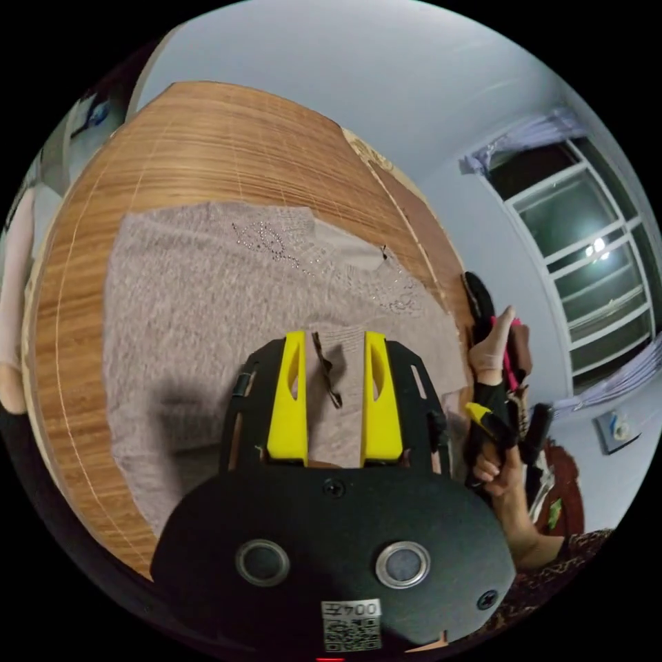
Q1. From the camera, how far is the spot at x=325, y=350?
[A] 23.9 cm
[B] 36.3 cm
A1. A

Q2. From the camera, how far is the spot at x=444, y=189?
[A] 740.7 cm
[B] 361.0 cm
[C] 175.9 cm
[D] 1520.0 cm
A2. C

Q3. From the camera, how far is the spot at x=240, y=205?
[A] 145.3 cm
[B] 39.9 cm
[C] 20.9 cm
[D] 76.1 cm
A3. C

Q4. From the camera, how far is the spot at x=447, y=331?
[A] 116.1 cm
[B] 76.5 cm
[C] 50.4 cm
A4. C

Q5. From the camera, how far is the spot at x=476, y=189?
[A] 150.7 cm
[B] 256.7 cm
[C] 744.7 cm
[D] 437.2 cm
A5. A

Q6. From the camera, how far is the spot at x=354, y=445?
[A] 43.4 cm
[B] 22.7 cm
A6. B

